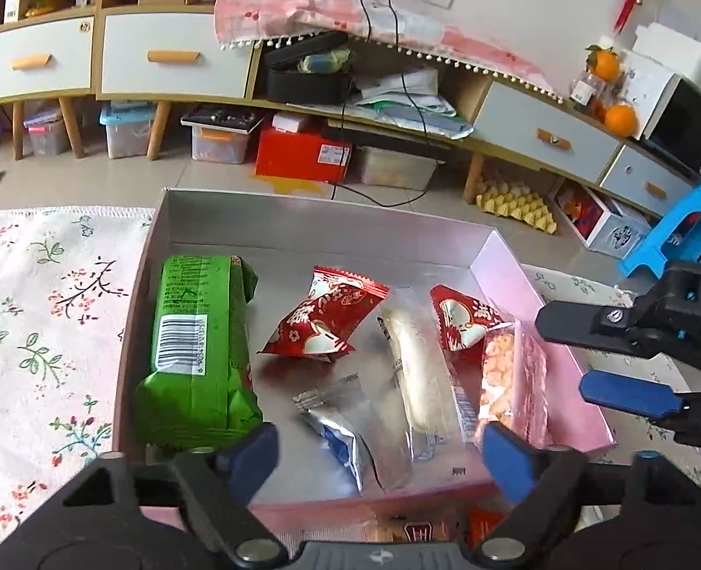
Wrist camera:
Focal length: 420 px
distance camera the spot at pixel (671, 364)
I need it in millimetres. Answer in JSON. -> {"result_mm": 337}
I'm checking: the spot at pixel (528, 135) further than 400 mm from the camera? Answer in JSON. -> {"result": true}
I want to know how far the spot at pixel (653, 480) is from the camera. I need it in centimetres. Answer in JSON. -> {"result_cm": 7}
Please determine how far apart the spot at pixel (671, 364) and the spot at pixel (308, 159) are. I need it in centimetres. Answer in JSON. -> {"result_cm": 89}
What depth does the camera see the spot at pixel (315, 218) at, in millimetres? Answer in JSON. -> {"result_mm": 285}
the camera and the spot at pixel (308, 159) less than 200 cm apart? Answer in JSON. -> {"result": true}
